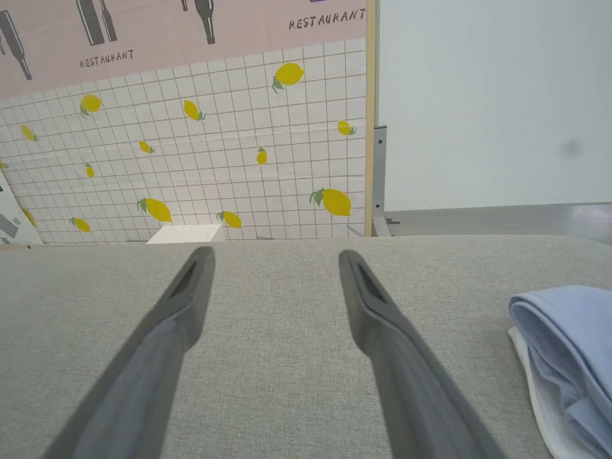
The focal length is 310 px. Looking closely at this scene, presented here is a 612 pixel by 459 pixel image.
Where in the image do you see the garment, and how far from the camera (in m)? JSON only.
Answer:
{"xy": [603, 344], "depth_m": 0.225}

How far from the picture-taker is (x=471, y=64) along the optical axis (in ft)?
2.941

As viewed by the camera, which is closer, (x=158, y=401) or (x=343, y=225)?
(x=158, y=401)

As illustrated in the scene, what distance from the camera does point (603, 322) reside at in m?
0.241

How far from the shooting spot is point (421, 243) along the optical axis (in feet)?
1.435

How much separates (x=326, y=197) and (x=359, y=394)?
2.425 ft

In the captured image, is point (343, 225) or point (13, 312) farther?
point (343, 225)

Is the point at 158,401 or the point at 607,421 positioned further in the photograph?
the point at 607,421

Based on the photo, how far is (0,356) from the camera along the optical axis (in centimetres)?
28.1

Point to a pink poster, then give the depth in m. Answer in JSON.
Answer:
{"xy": [175, 32], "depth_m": 0.763}

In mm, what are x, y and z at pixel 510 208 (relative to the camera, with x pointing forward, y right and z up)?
(1094, 655, 69)

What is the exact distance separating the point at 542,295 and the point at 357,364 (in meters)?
0.148

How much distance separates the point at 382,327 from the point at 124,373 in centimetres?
6.1

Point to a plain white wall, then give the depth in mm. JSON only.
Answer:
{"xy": [526, 95], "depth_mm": 926}

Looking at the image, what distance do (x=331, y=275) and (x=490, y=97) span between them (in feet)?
2.787

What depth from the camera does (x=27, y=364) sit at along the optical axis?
0.888 ft

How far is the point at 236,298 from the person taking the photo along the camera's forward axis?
0.343 m

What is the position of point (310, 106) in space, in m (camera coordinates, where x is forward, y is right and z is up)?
(0.829, 0.013, 0.322)

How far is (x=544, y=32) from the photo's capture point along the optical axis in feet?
2.790

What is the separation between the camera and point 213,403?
0.236m
